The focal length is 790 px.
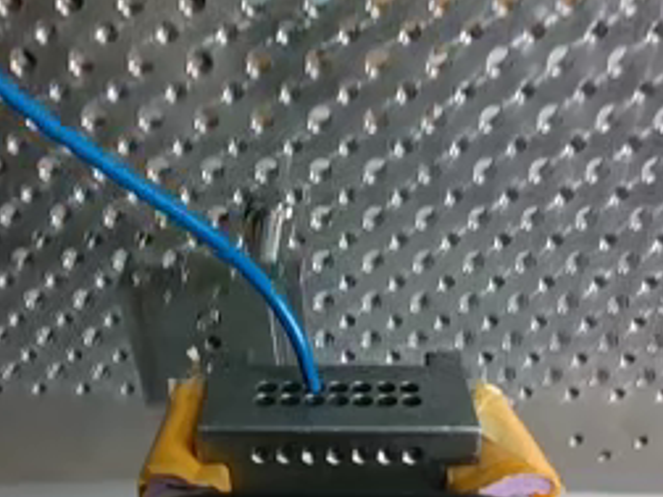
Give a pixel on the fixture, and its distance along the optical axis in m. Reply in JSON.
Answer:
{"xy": [201, 308], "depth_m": 0.329}

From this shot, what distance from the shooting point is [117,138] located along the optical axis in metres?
0.289

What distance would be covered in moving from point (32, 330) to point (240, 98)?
0.472 ft

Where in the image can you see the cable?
(67, 135)

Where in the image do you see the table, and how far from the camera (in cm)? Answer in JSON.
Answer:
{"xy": [619, 156], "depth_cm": 28.7}

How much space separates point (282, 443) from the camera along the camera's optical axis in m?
0.124

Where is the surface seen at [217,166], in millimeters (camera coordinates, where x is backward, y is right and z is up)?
(-298, -43, 30)

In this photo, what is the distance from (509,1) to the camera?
0.258m

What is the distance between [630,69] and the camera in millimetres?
270

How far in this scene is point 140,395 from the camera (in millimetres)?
360

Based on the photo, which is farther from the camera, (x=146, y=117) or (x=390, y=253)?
(x=390, y=253)

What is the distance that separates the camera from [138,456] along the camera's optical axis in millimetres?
382

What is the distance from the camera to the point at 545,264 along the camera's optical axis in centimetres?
31.4

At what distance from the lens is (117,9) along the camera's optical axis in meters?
0.263

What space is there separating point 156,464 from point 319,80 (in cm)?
17.8

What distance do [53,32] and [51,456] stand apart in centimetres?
21.3

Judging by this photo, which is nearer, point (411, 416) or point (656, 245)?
point (411, 416)

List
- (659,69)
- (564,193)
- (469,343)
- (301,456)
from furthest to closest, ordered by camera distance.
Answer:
1. (469,343)
2. (564,193)
3. (659,69)
4. (301,456)

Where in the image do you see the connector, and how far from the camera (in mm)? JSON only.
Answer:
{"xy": [340, 414], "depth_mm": 126}

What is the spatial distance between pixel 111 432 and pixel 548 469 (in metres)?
0.291

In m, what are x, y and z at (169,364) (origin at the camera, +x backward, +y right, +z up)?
(-0.348, -0.072, -0.051)
